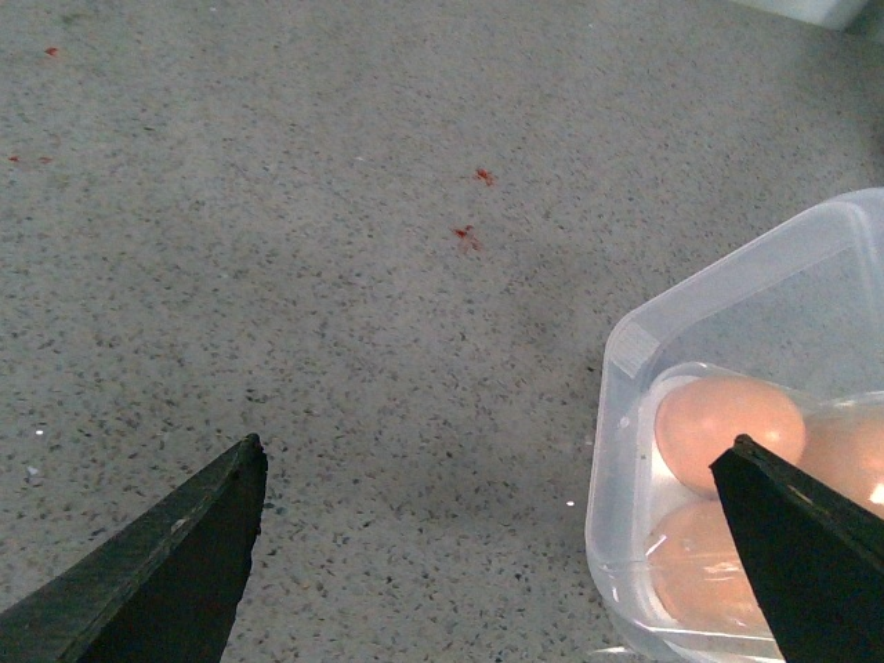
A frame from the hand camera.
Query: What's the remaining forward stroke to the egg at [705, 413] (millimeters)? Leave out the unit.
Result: 59
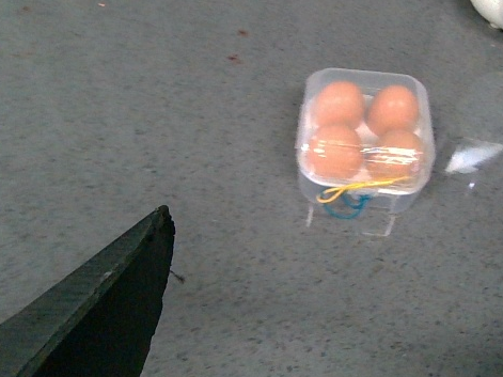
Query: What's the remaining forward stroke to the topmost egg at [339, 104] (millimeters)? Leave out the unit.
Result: 213
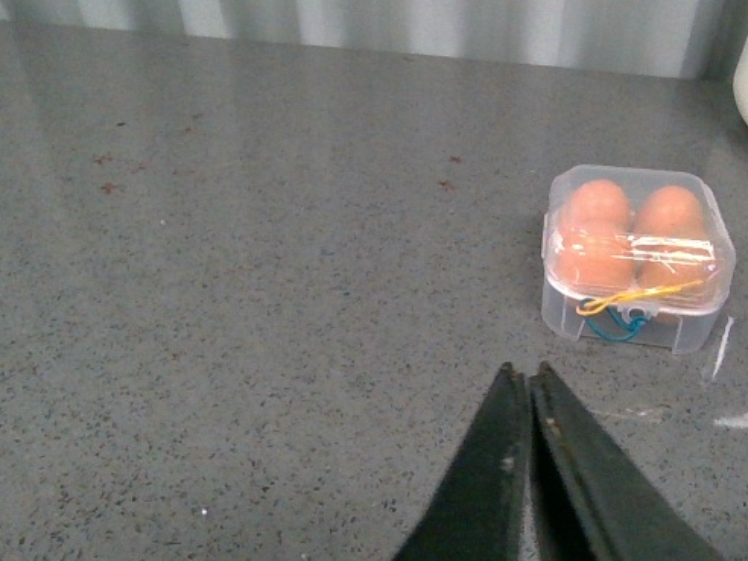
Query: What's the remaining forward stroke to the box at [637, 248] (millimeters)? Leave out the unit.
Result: 201
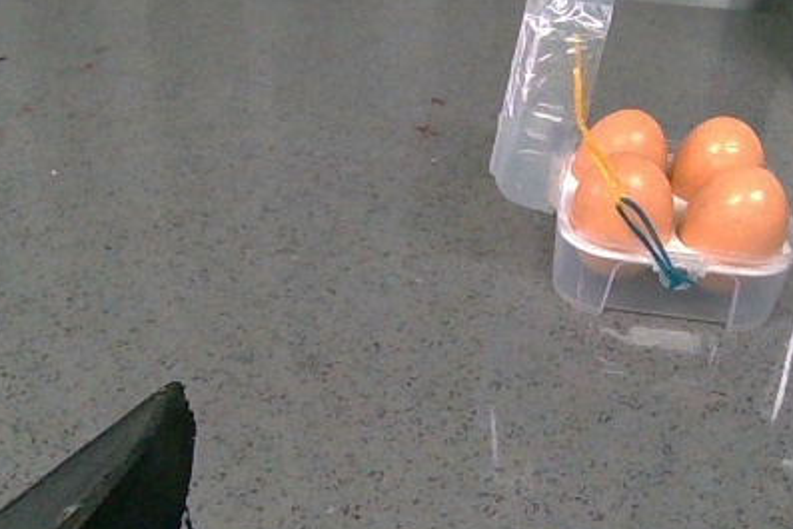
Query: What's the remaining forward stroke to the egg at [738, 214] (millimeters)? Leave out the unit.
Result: 199
